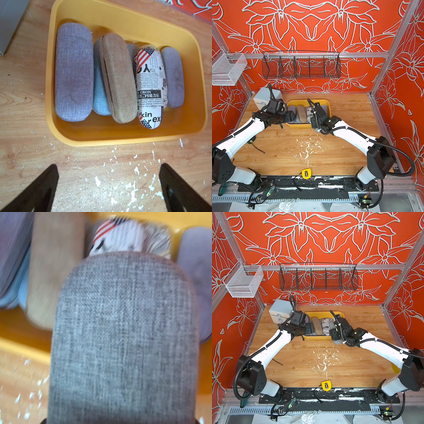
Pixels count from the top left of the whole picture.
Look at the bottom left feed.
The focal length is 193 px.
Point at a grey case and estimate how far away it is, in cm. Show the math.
Location: (123, 343)
Opposite edges: (50, 371), (197, 377)
Size in pixels = sqrt((197 - 50)^2 + (377 - 371)^2) = 147 px
True size: about 5.7 cm
Distance = focal length * true size / size in pixels = 193 * 5.7 / 147 = 7.5 cm
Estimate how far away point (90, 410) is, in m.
0.071
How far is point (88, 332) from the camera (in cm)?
7.5
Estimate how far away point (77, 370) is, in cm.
7.3
